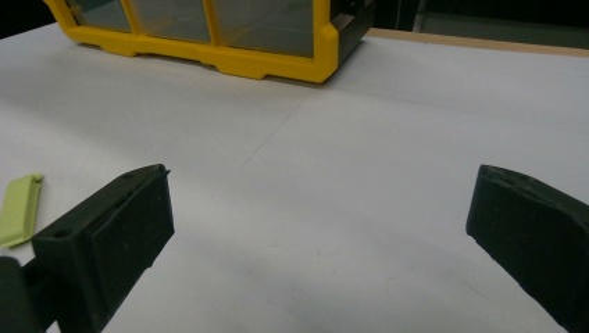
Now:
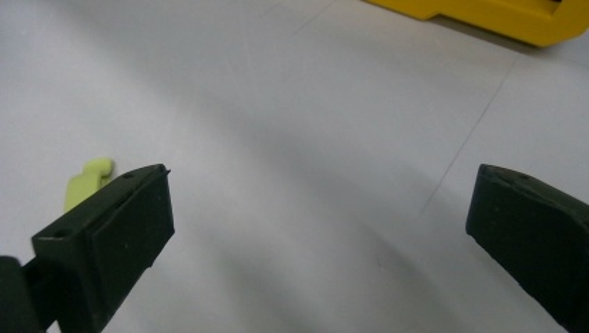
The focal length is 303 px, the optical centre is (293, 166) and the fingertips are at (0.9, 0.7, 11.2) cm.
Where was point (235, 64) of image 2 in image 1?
[135, 115]
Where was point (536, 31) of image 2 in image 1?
[311, 74]
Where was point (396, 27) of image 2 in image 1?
[243, 85]
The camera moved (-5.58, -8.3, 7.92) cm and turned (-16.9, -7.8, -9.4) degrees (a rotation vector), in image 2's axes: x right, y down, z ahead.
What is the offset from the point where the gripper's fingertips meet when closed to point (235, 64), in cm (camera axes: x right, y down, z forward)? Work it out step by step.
Match in image 1: (135, 115)
Lens distortion: small
Corrected for the turn = (135, 115) rotated by (16.9, 7.8, 9.4) degrees = (189, -2)
Disparity in y = -2 - 64 = -66 px
Pixels from centre = -2 - 166 = -168 px
Depth = (focal length * move down - pixels from centre * move ahead) / disparity = (303 * (-8.3) - (-168) * 7.92) / (-66) = (-2514.9 - (-1330.56)) / (-66) = -1184.34 / (-66) = 17.9 cm
Right of the camera = (x - centre x) * depth / focal length = (235 - 293) * 17.9 / 303 = -3.4 cm
Down from the camera = (y - centre y) * depth / focal length = (64 - 166) * 17.9 / 303 = -6.0 cm
Offset = (right, down, depth) - fingertips = (-3.4, -6.0, 17.9) - (0.9, 0.7, 11.2) = (-4.3, -6.7, 6.7) cm
If I closed now, would that point be between the fingertips? no
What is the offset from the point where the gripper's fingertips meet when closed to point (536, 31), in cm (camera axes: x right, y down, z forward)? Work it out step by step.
Match in image 1: (311, 74)
Lens distortion: small
Corrected for the turn = (311, 74) rotated by (16.9, 7.8, 9.4) degrees = (385, -31)
Disparity in x = 385 - 536 = -151 px
Pixels from centre = 385 - 293 = 92 px
Depth = (focal length * move right - pixels from centre * move ahead) / disparity = (303 * (-5.58) - 92 * 7.92) / (-151) = (-1690.74 - 728.64) / (-151) = -2419.38 / (-151) = 16.0 cm
Right of the camera: about 13.0 cm
Down from the camera: about -7.2 cm
Offset = (right, down, depth) - fingertips = (13.0, -7.2, 16.0) - (0.9, 0.7, 11.2) = (12.1, -7.9, 4.8) cm
If I closed now, would that point be between the fingertips? no
